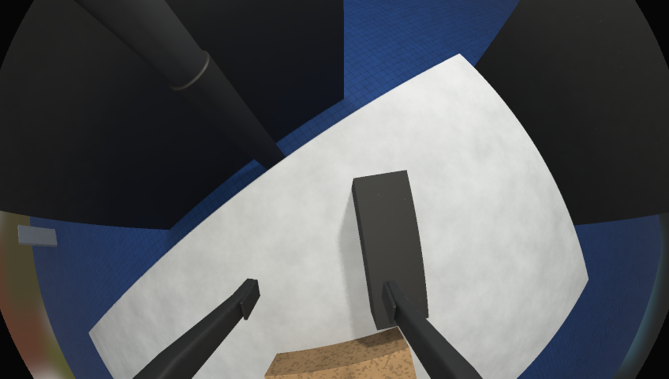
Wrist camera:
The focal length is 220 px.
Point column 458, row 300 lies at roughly 225 millimeters from the camera.
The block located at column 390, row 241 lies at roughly 193 millimeters from the camera.
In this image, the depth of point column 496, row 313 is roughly 217 millimeters.
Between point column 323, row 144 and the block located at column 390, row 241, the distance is 140 millimeters.
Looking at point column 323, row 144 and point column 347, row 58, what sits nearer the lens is point column 323, row 144.
